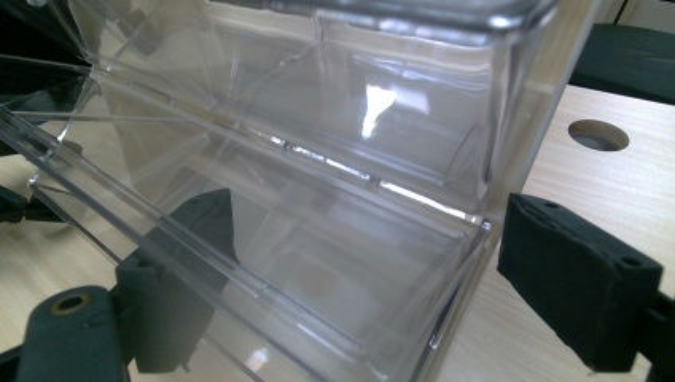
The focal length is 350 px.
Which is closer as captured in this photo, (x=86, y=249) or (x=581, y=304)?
(x=581, y=304)

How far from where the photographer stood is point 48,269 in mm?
276

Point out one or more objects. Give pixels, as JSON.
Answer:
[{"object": "unlabelled clear drawer", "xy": [319, 263]}]

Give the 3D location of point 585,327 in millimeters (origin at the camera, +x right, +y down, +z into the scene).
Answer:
(51, 28, 70)

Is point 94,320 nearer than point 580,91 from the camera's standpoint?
Yes

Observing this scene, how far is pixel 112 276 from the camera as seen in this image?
26.6cm

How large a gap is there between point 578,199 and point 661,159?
0.10 metres

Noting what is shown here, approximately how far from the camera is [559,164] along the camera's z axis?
308mm

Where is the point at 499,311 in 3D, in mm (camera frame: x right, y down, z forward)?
(104, 77, 221)

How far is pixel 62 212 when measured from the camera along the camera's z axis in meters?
0.28

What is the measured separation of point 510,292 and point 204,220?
215 mm

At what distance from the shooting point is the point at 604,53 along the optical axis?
37.82 inches

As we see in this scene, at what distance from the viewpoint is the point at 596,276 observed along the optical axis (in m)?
0.07

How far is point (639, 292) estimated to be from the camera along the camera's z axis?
0.207 ft

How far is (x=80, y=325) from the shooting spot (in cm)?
5.5

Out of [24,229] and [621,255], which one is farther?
[24,229]

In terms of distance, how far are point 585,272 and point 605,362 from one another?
0.02m

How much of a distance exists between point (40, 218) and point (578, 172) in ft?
1.49
